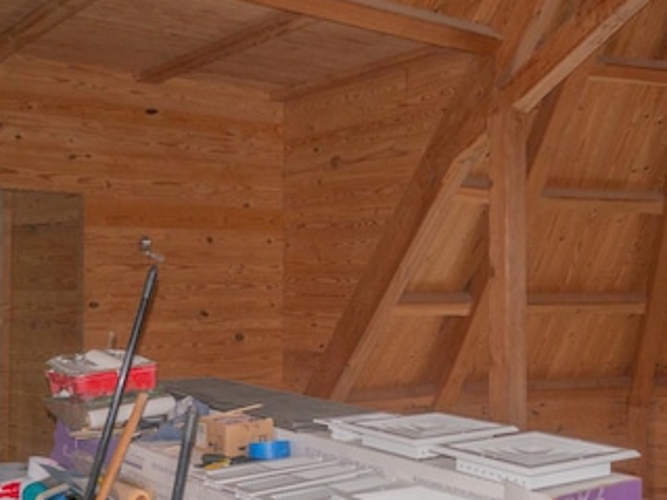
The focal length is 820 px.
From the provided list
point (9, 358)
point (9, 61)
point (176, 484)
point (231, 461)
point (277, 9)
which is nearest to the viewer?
point (176, 484)

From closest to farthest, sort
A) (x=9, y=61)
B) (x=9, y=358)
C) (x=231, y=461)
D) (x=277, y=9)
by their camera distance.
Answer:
(x=231, y=461)
(x=277, y=9)
(x=9, y=61)
(x=9, y=358)

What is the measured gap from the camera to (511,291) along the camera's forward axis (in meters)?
4.52

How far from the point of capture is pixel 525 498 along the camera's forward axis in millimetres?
2112

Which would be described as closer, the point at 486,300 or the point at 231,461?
the point at 231,461

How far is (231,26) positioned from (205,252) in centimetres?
192

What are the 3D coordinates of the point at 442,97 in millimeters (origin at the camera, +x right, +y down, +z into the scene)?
(648, -902, 4859)

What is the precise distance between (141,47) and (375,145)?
1495mm

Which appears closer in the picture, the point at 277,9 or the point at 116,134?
the point at 277,9

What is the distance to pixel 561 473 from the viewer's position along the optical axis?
7.20 feet

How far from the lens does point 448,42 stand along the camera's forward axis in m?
4.31

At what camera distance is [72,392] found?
331 centimetres

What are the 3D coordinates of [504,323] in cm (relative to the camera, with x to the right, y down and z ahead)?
(96, 41, 455)

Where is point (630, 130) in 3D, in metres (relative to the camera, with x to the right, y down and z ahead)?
(2.07, -0.84, 5.57)

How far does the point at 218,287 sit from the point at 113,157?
1.12 m

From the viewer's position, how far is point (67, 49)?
5.16m

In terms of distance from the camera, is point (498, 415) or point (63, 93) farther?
point (63, 93)

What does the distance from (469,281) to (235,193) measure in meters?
1.80

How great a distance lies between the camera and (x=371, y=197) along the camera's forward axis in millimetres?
5362

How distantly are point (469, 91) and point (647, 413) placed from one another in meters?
3.68

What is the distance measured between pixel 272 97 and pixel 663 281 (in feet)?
10.6

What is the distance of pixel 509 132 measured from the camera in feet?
14.3

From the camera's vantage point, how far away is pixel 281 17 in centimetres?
431
